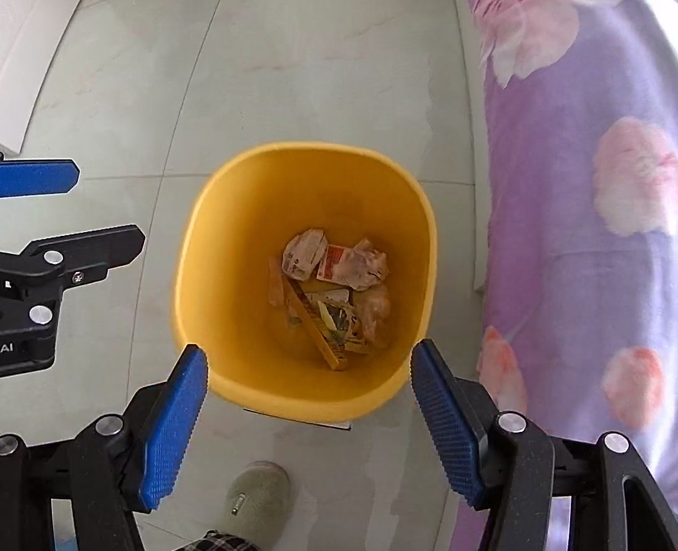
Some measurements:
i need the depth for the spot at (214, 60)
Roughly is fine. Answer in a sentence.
Seen from the camera, the spot at (214, 60) lies at a depth of 82 centimetres.

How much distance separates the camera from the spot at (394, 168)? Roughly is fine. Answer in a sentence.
The spot at (394, 168) sits 30 centimetres from the camera.

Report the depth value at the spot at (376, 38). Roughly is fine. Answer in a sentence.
The depth at the spot at (376, 38) is 76 centimetres.

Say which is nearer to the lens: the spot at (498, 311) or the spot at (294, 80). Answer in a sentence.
Between the spot at (498, 311) and the spot at (294, 80), the one more in the foreground is the spot at (498, 311).

